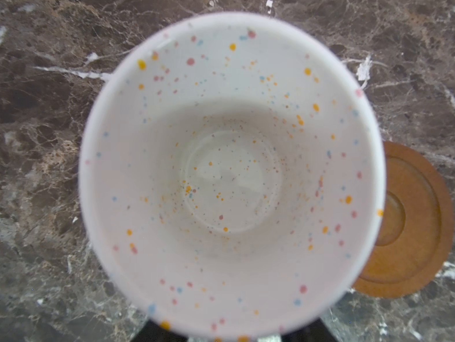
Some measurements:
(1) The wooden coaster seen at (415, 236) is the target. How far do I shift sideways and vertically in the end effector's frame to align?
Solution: Right: 142 mm, then down: 24 mm.
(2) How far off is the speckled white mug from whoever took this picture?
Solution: 142 mm.
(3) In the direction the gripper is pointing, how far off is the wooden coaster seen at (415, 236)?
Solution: 49 mm.
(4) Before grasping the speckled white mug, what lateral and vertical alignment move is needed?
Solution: Right: 0 mm, then up: 20 mm.
